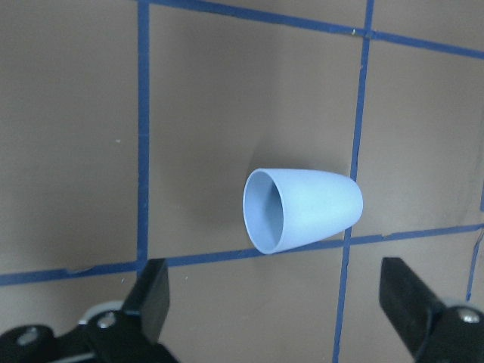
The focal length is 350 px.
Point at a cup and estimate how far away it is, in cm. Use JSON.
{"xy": [295, 207], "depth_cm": 28.6}
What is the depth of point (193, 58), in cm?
31.3
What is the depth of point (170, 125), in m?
0.31
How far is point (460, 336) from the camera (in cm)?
9.3
